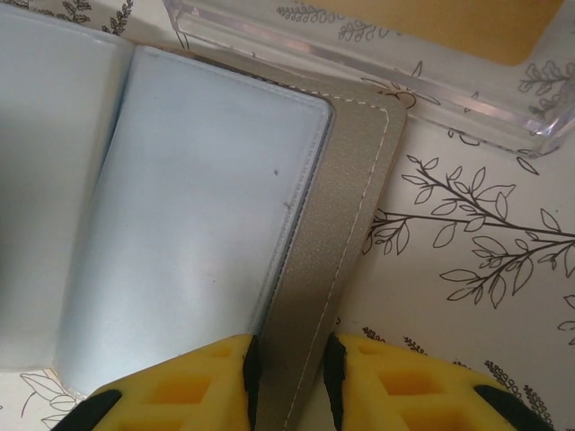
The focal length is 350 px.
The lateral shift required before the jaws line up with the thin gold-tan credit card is 0.04m to the right.
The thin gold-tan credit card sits 0.07m from the camera.
